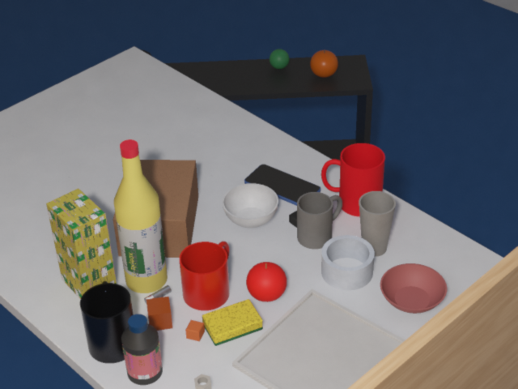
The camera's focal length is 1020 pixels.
Camera distance of the bottle at (139, 225)? Roughly is fine. Reply in plain English.
=> The camera is separated from the bottle at (139, 225) by 1.7 metres.
Compare the depth of point (48, 100) and the bowl at (250, 205). Which is farther? Reply in plain English.
=> Checking point (48, 100) against the bowl at (250, 205), the farther from the camera turns out to be point (48, 100).
how far between point (124, 27) and the bottle at (139, 225)
Roughly is fine. Reply in plain English.
=> Measured in 3D, the distance from point (124, 27) to the bottle at (139, 225) is 2.8 metres.
From this vantage point, how far off is point (295, 15)? Roughly is fine. Reply in plain English.
=> From the lens, point (295, 15) is about 4.4 metres away.
How far off is the mug at (205, 284) from whoever took this picture? Roughly is fine. Reply in plain English.
=> The z-distance from the camera to the mug at (205, 284) is 1.7 metres.
Check which of point (359, 241) and point (124, 27) is farther from the camera. Reply in plain English.
=> Of point (359, 241) and point (124, 27), the one sitting further away is point (124, 27).
